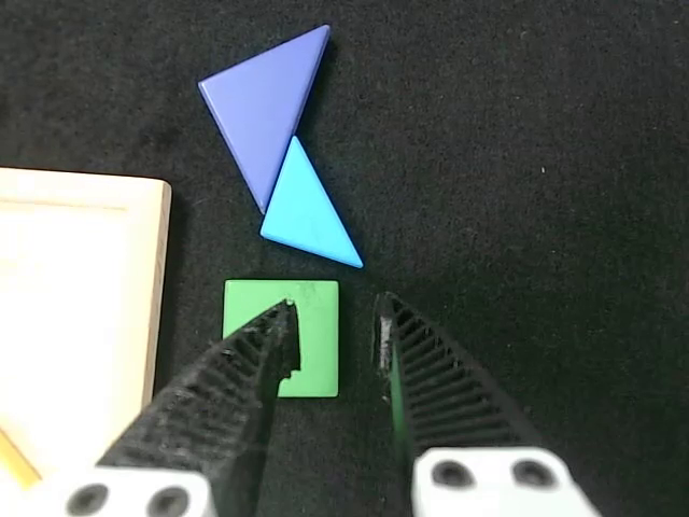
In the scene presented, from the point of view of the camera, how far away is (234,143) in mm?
161

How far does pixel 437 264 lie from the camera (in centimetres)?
16.7

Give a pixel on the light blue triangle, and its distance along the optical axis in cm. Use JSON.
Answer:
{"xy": [306, 214], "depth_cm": 15.9}

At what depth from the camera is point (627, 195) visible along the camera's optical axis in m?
0.17

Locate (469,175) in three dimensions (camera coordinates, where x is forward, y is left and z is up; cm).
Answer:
(17.2, -4.6, 2.7)

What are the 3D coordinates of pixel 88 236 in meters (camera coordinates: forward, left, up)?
(0.162, 0.082, 0.005)

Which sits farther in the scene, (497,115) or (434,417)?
(497,115)

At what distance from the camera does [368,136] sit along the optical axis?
0.564ft

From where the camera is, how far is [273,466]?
15.6cm

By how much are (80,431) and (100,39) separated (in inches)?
5.20

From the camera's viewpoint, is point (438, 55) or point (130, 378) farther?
point (438, 55)

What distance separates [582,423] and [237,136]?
0.15m

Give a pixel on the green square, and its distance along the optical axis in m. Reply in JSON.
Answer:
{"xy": [318, 335], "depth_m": 0.154}

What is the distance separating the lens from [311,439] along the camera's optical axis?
158mm

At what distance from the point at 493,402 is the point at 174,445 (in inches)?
2.33

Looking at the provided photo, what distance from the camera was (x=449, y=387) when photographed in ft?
0.32

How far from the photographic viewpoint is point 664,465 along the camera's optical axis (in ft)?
0.53

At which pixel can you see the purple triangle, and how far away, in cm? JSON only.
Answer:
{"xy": [264, 103], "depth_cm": 16.2}

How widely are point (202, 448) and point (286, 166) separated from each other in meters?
0.10

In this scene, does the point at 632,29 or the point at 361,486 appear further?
the point at 632,29
